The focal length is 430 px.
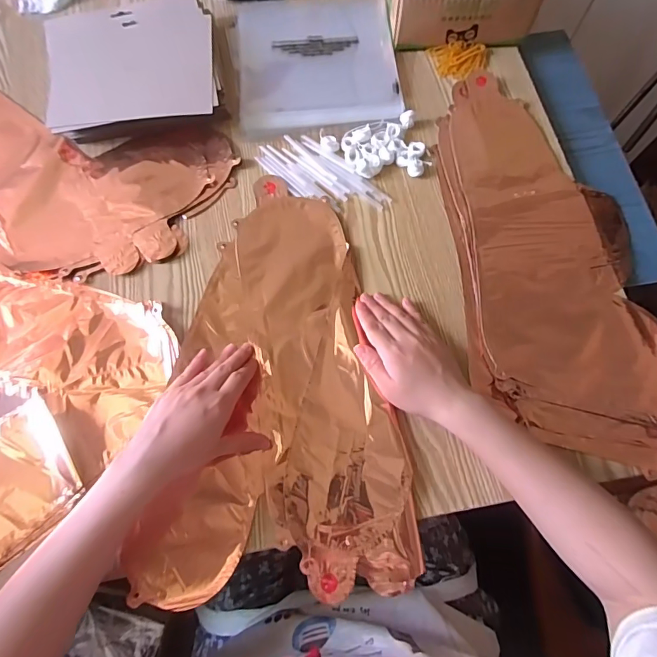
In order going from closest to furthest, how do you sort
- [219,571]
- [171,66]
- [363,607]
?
[219,571], [363,607], [171,66]

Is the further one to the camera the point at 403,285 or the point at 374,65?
the point at 374,65

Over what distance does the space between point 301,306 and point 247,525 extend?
222 mm

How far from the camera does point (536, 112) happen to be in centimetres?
55.3

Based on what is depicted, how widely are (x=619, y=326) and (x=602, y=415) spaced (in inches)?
4.05

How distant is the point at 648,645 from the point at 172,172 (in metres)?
0.61

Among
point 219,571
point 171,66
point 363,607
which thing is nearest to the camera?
point 219,571

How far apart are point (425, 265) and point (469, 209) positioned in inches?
3.56

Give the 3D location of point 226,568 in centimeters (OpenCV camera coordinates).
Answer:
(-9.2, 21.6, 39.2)

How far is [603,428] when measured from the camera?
435mm

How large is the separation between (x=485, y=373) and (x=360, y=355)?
131 millimetres

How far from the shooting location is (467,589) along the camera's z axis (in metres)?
0.53

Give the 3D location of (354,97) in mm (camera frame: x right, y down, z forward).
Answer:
(33, -298, 559)

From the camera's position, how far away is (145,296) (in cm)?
47.7

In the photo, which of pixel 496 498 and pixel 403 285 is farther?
pixel 403 285

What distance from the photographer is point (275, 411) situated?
43.6 centimetres

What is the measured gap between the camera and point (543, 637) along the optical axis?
0.58m

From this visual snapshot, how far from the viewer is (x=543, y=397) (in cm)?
43.7

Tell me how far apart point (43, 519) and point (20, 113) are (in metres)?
0.49

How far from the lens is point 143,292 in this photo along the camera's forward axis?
0.48m

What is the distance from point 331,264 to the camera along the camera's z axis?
485 mm

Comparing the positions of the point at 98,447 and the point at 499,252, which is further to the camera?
the point at 499,252

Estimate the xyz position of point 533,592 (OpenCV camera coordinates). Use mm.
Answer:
(283, 365, 603)
